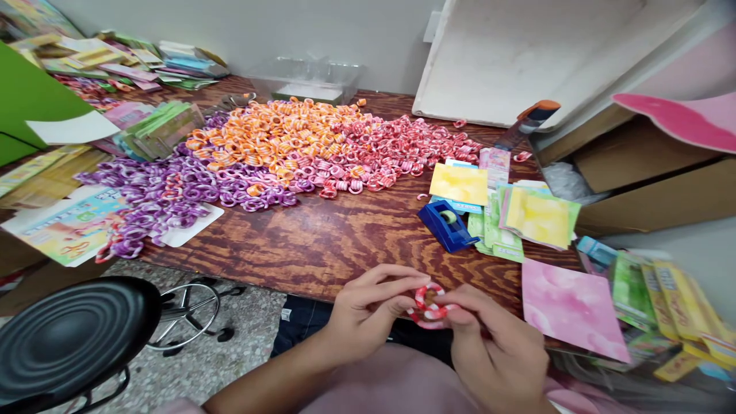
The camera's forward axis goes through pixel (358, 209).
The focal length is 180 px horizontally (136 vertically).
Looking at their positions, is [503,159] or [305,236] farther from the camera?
[503,159]

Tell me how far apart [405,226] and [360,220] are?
118 millimetres

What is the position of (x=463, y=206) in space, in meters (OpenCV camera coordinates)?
(0.274, -0.012, 0.478)

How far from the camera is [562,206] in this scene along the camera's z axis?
47.6 cm

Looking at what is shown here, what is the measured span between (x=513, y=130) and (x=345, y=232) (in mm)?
738

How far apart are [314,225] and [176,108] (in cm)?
61.1

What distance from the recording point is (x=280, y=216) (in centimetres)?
48.4

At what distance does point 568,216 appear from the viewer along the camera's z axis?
0.458 metres

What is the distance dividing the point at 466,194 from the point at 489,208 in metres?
0.074

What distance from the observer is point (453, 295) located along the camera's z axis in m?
0.168

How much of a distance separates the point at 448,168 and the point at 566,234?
1.163ft

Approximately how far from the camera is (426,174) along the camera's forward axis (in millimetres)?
597

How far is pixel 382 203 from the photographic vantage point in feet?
1.696

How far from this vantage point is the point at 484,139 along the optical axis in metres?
0.727

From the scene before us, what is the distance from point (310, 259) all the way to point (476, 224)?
42.4cm

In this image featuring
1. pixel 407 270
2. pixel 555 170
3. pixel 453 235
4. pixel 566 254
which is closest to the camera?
pixel 407 270

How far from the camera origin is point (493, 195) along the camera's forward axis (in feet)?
1.659

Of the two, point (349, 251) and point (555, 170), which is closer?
point (349, 251)

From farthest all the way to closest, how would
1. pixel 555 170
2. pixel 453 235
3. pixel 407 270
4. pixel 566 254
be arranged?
1. pixel 555 170
2. pixel 566 254
3. pixel 453 235
4. pixel 407 270

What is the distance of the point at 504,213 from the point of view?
0.453 metres

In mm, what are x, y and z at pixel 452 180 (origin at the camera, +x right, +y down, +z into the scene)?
(271, -113, 531)

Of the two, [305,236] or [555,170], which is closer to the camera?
[305,236]

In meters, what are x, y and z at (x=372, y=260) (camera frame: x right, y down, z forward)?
(0.030, 0.156, 0.420)
